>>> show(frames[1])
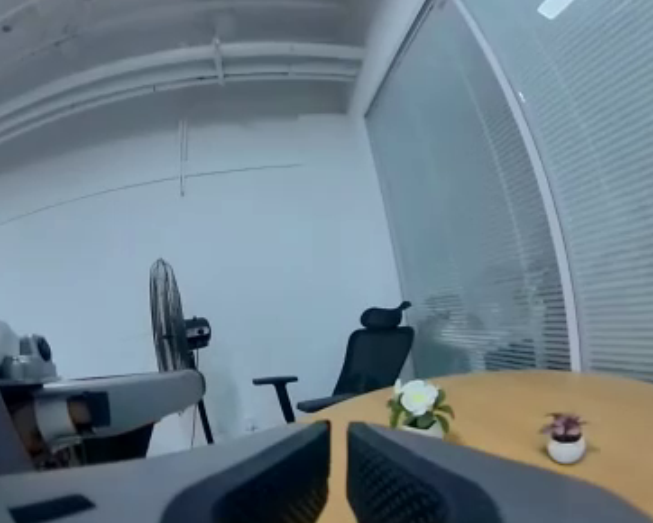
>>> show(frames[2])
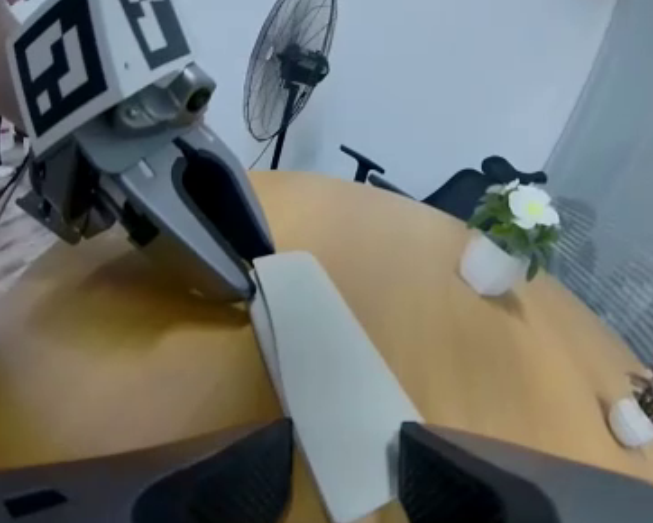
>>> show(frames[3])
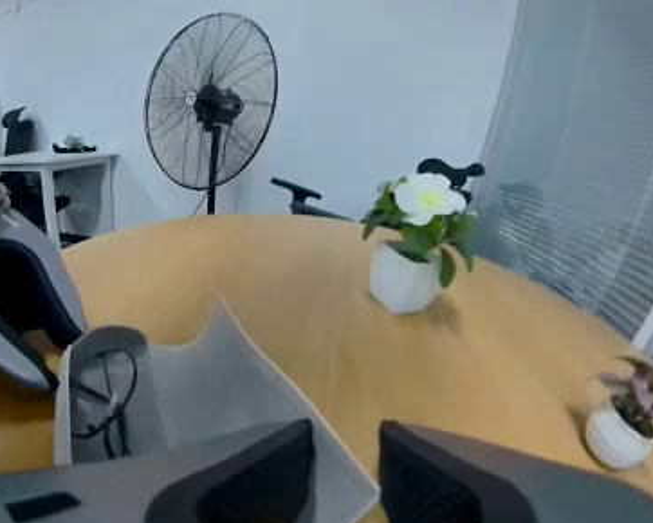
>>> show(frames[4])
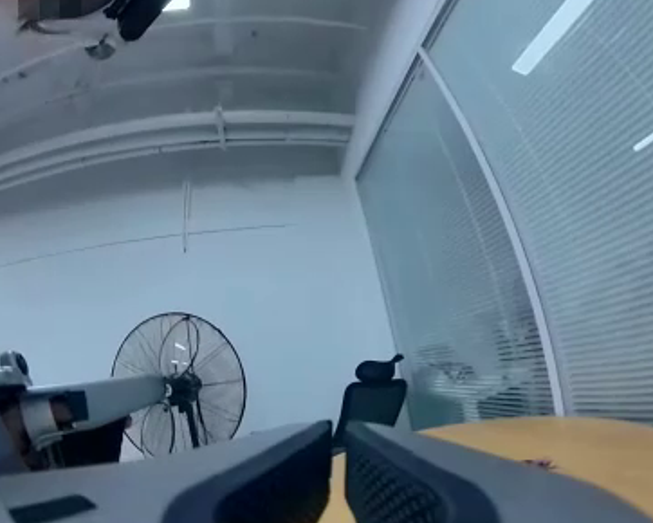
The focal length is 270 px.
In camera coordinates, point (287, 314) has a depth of 1.84 m.
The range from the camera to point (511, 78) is 0.73 m.
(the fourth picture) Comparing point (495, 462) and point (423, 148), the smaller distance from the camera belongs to point (495, 462).
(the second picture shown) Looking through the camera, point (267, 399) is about 0.13 m away.
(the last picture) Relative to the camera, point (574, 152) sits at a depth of 0.57 m.
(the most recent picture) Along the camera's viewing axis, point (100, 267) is 1.75 m out.
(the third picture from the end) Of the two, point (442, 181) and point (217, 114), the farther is point (217, 114).
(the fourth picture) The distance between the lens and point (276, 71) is 2.09 m.
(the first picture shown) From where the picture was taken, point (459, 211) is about 1.11 m away.
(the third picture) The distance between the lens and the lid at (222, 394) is 0.15 m.
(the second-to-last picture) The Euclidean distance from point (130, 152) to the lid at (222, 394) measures 2.07 m.
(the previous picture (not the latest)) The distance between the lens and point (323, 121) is 1.41 m.
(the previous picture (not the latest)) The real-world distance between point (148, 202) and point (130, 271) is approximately 1.76 m.
